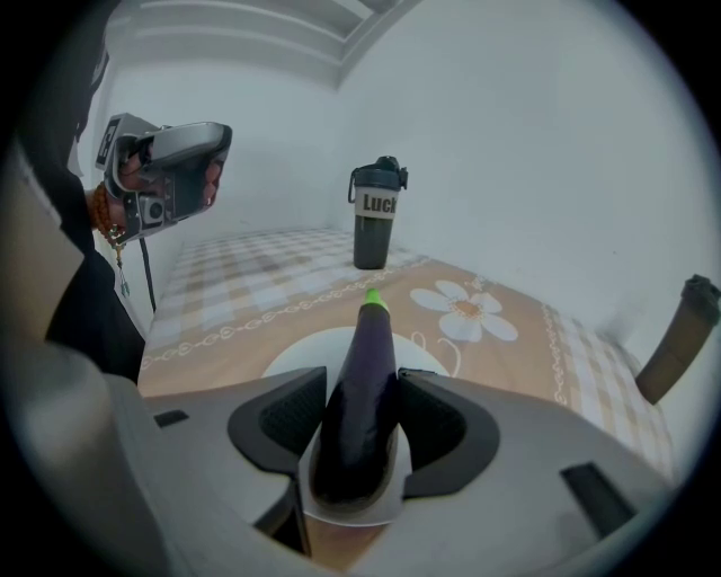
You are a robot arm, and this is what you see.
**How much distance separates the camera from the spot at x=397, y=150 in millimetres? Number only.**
456

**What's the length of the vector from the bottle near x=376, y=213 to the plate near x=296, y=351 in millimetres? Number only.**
249

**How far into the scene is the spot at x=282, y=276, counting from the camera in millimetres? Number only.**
288

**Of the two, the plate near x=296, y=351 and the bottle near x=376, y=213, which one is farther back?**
bottle

